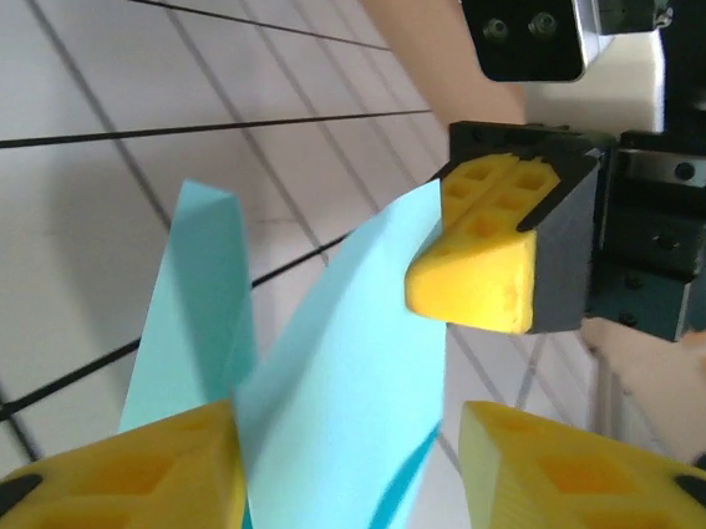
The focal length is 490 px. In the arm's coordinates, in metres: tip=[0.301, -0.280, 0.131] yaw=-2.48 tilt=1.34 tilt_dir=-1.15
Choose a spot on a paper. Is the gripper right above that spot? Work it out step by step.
Paper: pixel (349, 380)
Going straight down, the gripper lands at: (314, 442)
Error right in the picture ≈ 0.009 m
Error up in the picture ≈ 0.017 m
Picture right, in the arm's axes = (cos(yaw), sin(yaw)) = (cos(-2.48), sin(-2.48)) = (-0.789, -0.614)
Picture up, in the arm's axes = (-sin(yaw), cos(yaw)) = (0.614, -0.789)
Move = error right × picture right + error up × picture up = 0.009 × (-0.789, -0.614) + 0.017 × (0.614, -0.789) = (0.003, -0.019) m
New position = tip + move = (0.301, -0.280) + (0.003, -0.019) = (0.304, -0.299) m
Distance to move = √(0.003² + (-0.019)²) = 0.019 m
Lined up (within 0.02 m)? 0.019 < 0.02, so yes
